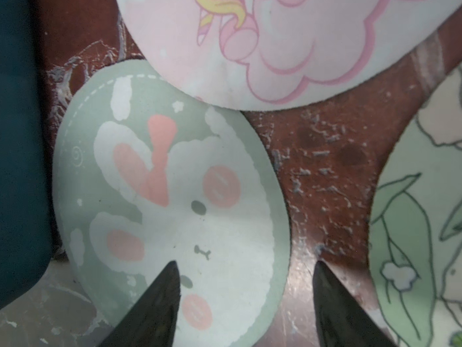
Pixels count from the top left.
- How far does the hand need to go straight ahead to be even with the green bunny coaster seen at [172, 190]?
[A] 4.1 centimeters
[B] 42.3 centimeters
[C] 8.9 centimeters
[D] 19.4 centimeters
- [A] 4.1 centimeters
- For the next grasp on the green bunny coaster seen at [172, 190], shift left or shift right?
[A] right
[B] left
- [B] left
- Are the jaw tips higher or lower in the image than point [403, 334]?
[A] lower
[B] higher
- [B] higher
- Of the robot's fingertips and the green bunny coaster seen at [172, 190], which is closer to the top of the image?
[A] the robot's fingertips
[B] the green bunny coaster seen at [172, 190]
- [B] the green bunny coaster seen at [172, 190]
